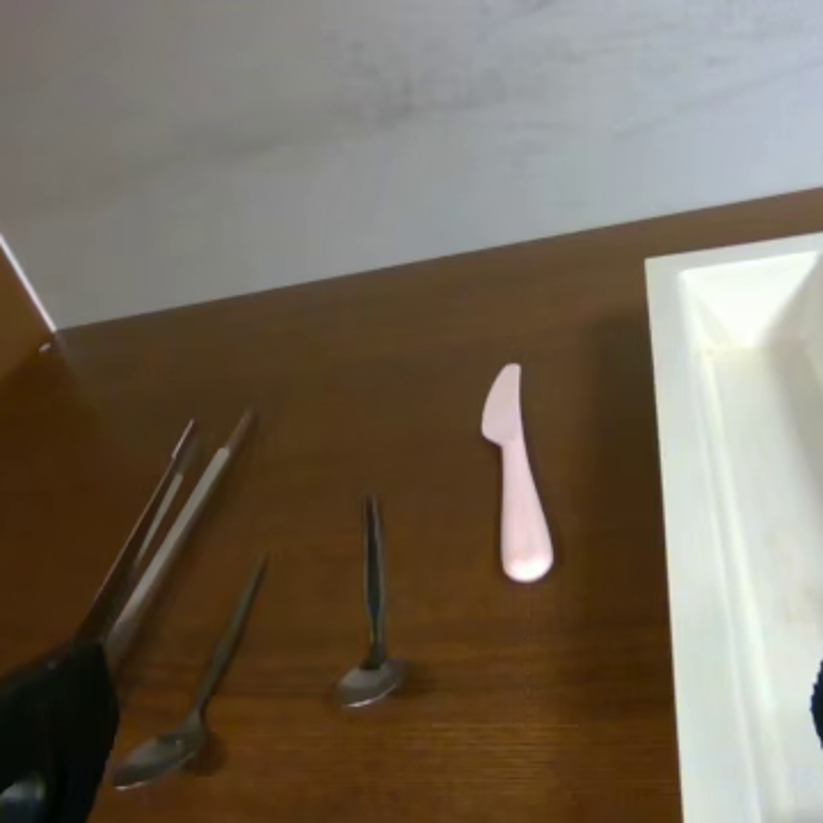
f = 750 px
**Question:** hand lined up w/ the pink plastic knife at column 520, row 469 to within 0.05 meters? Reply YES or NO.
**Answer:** NO

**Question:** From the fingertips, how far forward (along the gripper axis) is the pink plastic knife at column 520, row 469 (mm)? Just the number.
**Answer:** 243

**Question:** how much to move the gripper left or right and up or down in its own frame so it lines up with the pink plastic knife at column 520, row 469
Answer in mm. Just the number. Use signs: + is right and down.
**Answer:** (24, 112)

